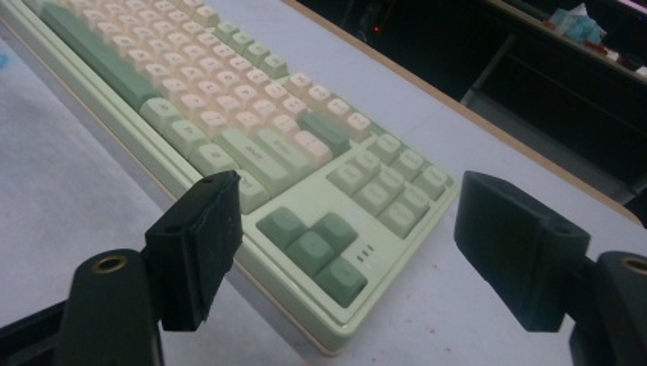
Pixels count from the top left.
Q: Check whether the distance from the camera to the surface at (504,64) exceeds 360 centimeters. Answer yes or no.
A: No
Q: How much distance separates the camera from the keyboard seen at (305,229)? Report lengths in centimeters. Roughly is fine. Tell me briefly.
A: Close to 17 centimeters.
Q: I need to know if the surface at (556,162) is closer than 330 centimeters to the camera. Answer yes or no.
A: Yes
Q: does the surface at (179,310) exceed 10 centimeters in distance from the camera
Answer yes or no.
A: No
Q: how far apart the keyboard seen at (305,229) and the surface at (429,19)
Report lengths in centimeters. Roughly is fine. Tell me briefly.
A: I'd say 174 centimeters.
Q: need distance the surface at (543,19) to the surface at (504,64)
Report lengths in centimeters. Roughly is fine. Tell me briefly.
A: Close to 36 centimeters.
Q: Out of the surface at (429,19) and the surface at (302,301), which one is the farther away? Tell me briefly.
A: I'd go with the surface at (429,19).
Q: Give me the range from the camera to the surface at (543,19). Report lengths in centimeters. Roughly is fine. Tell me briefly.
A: Maybe 109 centimeters.
